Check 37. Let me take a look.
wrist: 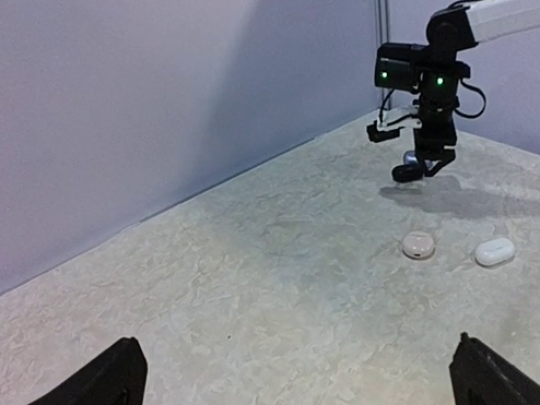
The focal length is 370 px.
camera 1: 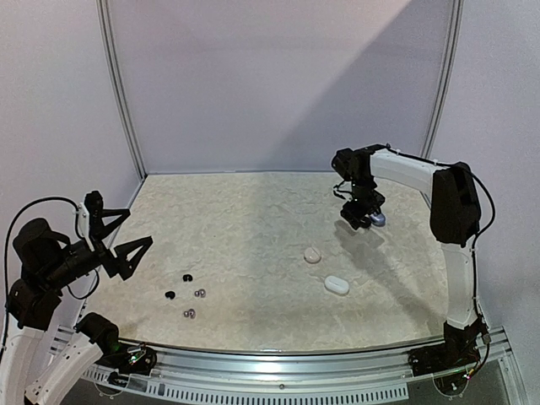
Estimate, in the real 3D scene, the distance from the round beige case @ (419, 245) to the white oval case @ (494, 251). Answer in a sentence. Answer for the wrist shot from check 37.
A straight line from the round beige case @ (419, 245) to the white oval case @ (494, 251) would be 4.5 inches long.

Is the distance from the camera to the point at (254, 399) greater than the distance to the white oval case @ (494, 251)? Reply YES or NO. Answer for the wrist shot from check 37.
NO

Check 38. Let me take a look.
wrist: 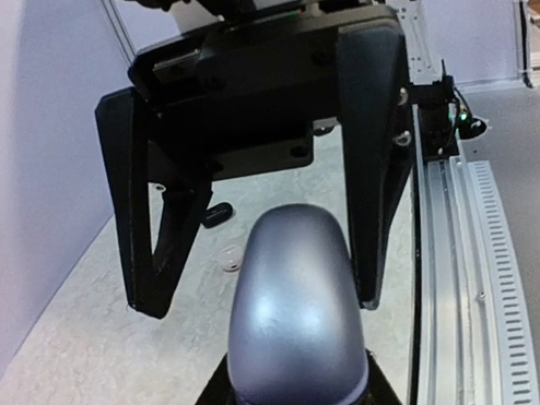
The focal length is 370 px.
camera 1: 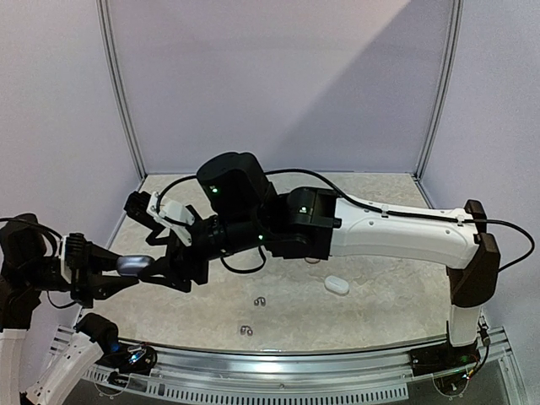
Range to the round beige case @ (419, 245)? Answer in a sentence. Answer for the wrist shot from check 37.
The camera's distance to the round beige case @ (419, 245) comes out to 20.3 inches.

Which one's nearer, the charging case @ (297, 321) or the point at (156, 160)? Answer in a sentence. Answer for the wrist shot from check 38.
When the charging case @ (297, 321) and the point at (156, 160) are compared by distance to the camera, the closer is the charging case @ (297, 321).

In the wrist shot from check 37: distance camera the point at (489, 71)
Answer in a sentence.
The camera sees the point at (489, 71) at a depth of 30.1 inches.

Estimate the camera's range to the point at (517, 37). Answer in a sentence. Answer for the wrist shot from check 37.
The point at (517, 37) lies at roughly 26.1 inches from the camera.

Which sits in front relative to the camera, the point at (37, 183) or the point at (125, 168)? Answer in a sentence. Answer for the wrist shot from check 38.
Measured from the camera, the closer of the point at (37, 183) and the point at (125, 168) is the point at (125, 168).

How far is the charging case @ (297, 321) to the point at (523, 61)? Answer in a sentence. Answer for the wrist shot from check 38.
Measured point to point, the charging case @ (297, 321) and the point at (523, 61) are 36.4 inches apart.

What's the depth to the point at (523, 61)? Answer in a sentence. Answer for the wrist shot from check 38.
Along the camera's viewing axis, the point at (523, 61) is 27.1 inches out.

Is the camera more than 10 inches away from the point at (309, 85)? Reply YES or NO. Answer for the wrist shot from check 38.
NO

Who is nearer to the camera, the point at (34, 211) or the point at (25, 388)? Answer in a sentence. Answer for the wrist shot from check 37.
In the depth comparison of the point at (34, 211) and the point at (25, 388), the closer one is the point at (25, 388).

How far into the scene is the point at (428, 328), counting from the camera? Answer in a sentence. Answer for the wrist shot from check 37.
In camera coordinates, the point at (428, 328) has a depth of 16.2 inches.

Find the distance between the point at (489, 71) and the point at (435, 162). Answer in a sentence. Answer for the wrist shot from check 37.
The distance from the point at (489, 71) to the point at (435, 162) is 16.1 inches.

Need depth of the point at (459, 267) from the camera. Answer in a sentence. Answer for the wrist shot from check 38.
The scene depth at the point at (459, 267) is 17.1 inches.

